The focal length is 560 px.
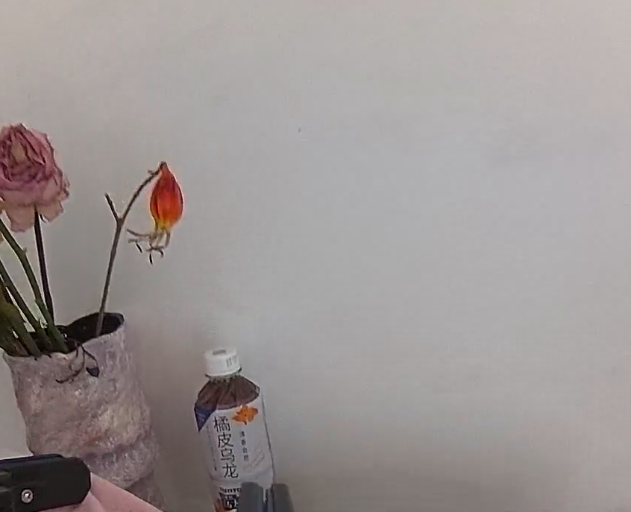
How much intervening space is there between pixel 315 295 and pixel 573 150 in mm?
247

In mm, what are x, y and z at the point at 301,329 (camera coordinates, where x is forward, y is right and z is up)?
(484, -12, -64)

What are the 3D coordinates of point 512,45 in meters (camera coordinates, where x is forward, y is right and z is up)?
(0.392, 0.152, 0.168)

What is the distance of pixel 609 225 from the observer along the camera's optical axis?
0.396m

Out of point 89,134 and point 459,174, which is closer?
point 459,174

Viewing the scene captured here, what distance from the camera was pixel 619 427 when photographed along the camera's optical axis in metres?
0.418

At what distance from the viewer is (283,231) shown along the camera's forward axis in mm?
473

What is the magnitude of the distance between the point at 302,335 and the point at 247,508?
1.246 feet

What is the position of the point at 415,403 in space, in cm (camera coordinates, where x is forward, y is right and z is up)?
(46.8, 8.8, -12.6)

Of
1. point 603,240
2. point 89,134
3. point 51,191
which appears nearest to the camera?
point 51,191

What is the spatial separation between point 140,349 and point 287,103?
0.278 m

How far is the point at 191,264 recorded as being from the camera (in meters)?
0.503

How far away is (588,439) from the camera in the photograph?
16.88 inches

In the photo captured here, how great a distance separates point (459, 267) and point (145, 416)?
12.70 inches

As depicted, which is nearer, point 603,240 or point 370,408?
point 603,240

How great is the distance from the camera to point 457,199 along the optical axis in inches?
16.90

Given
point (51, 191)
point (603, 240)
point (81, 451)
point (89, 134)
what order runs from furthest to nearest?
1. point (89, 134)
2. point (81, 451)
3. point (603, 240)
4. point (51, 191)

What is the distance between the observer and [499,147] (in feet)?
1.349

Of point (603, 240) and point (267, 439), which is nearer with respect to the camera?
point (603, 240)

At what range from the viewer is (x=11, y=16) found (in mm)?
509

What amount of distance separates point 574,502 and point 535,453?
0.229 ft

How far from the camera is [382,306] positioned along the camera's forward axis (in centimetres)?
46.2

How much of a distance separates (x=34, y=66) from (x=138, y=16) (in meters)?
0.136
